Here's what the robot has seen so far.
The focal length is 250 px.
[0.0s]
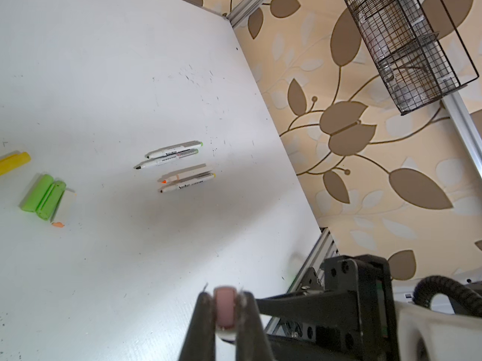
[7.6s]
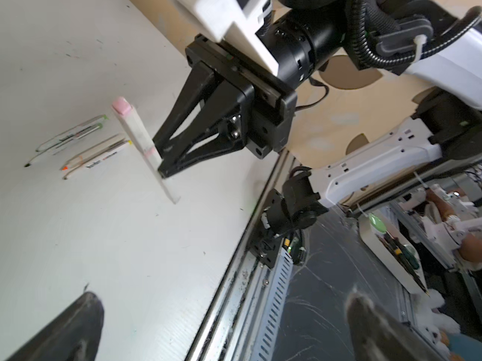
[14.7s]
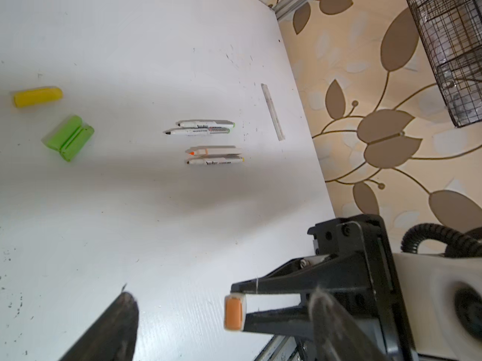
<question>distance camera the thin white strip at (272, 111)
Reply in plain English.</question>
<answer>Around 599 millimeters.</answer>
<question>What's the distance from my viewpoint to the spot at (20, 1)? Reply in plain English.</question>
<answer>Estimated at 237 millimeters.</answer>
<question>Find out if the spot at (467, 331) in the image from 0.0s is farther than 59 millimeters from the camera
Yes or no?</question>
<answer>Yes.</answer>
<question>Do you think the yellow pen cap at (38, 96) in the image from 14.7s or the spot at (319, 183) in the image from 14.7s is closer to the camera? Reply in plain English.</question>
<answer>The yellow pen cap at (38, 96) in the image from 14.7s is in front.</answer>
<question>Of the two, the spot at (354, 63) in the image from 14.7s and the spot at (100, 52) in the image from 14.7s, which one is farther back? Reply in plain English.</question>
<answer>The spot at (354, 63) in the image from 14.7s is deeper.</answer>
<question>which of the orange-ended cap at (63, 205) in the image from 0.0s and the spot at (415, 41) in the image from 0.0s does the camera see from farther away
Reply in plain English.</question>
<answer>The spot at (415, 41) in the image from 0.0s, by depth.</answer>
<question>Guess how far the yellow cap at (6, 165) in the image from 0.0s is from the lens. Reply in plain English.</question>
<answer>Maybe 243 millimeters.</answer>
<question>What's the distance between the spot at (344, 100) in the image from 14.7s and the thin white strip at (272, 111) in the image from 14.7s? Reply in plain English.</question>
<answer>My estimate is 291 millimeters.</answer>
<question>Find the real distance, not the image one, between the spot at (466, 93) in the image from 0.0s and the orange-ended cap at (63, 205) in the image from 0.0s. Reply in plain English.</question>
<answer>roughly 821 millimeters</answer>
